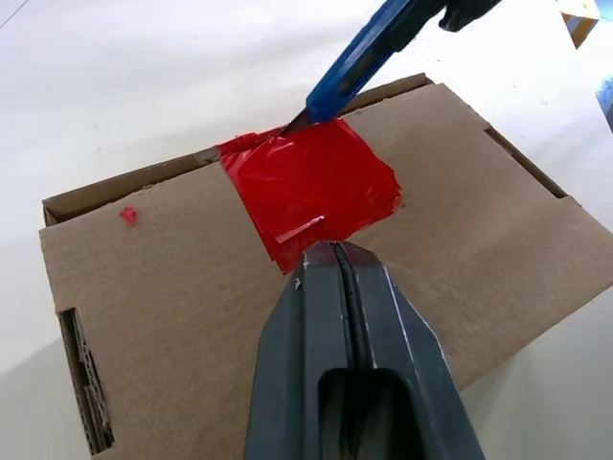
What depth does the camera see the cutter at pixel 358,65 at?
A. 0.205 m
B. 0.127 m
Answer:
B
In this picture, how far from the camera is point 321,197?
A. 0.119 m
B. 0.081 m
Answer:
A
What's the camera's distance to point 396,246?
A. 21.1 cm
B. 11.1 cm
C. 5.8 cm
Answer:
B
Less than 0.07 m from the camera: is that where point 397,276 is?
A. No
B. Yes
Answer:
A
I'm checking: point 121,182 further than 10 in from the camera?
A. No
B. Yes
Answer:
A
